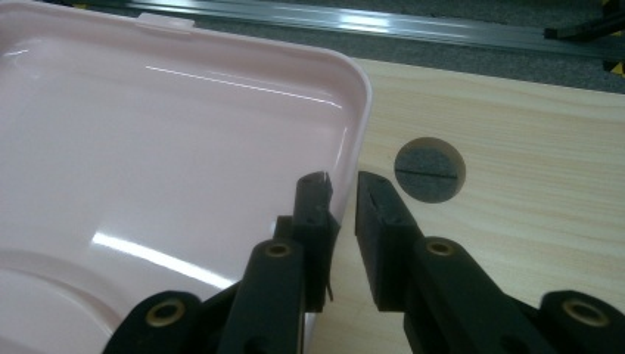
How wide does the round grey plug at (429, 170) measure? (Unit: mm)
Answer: 49 millimeters
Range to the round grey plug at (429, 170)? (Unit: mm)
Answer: 237 millimeters
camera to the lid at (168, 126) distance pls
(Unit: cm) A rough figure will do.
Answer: 19 centimeters
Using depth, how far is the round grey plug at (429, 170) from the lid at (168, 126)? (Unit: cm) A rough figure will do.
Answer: 18 centimeters
